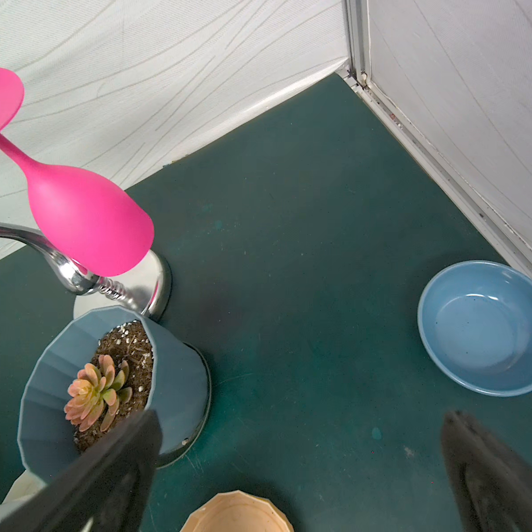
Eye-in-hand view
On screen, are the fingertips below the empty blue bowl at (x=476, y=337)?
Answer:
yes
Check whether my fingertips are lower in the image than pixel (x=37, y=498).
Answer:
no
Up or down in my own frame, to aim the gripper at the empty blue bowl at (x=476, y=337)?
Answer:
down
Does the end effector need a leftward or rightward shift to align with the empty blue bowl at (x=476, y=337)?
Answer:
right
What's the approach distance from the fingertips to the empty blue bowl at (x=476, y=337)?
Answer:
~18.6 cm
